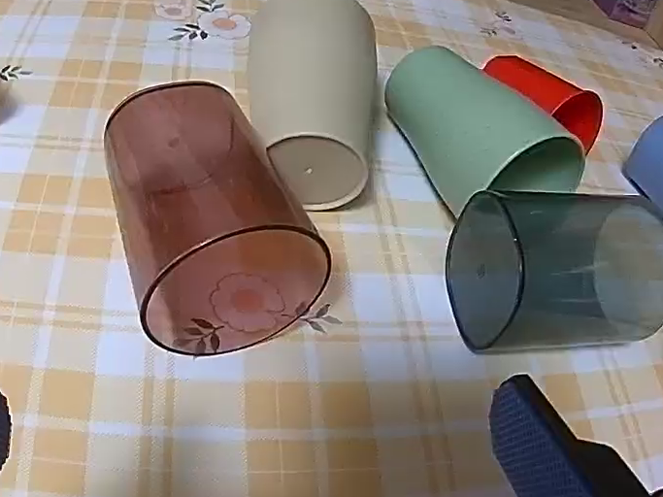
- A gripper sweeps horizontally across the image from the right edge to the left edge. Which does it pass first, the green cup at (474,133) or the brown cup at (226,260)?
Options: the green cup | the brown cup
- the green cup
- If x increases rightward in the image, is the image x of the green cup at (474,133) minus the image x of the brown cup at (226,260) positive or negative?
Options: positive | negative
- positive
